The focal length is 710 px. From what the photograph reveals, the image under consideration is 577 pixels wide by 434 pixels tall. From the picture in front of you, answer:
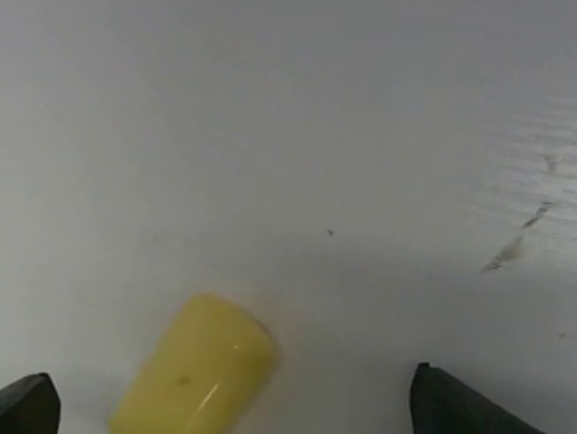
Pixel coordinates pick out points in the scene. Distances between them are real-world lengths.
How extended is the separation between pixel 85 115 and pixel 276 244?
0.200 feet

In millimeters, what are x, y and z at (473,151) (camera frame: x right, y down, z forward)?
(37, -13, 146)

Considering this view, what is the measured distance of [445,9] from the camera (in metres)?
0.150

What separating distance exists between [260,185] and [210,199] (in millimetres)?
13

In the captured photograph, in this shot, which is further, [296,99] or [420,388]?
[296,99]

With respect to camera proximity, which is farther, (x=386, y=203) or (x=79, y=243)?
(x=79, y=243)

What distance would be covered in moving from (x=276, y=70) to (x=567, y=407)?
9.3cm

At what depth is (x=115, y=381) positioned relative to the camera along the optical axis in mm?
171

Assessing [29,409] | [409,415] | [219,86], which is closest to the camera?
[29,409]

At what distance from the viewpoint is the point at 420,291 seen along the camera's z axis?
0.147 metres

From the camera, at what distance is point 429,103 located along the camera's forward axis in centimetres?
15.0

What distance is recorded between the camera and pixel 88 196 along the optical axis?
177 mm

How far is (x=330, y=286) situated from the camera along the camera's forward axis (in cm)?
15.4

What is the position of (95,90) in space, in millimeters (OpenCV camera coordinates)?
(-48, -31, 178)

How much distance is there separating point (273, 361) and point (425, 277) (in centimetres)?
3.8

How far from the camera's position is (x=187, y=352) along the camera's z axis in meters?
0.155

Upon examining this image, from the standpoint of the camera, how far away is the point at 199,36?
16.9 cm
